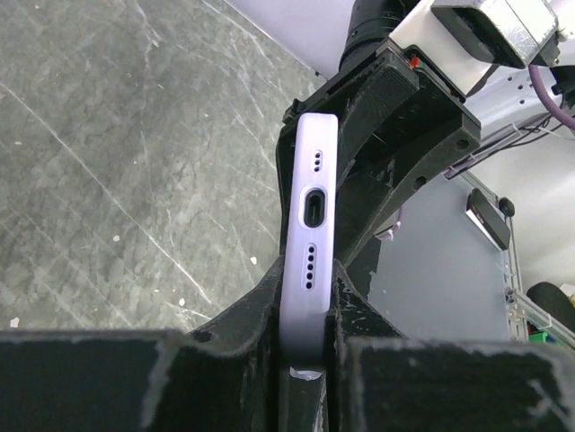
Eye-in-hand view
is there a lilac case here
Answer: yes
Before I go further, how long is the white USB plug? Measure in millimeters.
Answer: not in frame
